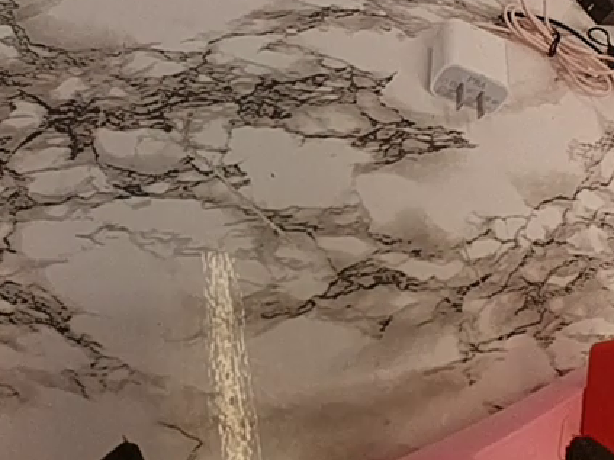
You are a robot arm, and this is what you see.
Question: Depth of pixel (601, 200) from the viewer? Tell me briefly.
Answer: The depth is 25.5 centimeters.

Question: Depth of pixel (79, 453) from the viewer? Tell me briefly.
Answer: The depth is 14.0 centimeters.

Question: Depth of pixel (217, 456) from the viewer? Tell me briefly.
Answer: The depth is 15.2 centimeters.

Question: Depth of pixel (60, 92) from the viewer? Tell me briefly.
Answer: The depth is 19.8 centimeters.

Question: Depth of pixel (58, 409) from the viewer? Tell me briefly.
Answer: The depth is 14.5 centimeters.

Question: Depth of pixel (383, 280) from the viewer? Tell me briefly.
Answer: The depth is 19.6 centimeters.

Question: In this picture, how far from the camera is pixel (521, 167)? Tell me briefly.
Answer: Roughly 24.8 centimeters.

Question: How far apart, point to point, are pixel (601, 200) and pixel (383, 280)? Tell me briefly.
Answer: roughly 16.0 centimeters

